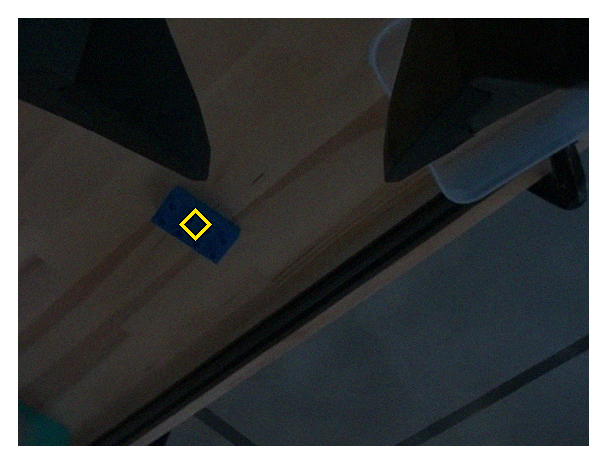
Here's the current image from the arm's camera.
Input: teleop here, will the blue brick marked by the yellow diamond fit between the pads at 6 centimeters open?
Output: yes
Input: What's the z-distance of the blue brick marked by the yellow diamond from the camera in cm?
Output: The blue brick marked by the yellow diamond sits about 31.1 centimeters away.
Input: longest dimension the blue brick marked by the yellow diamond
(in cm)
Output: Around 6.3 centimeters long.
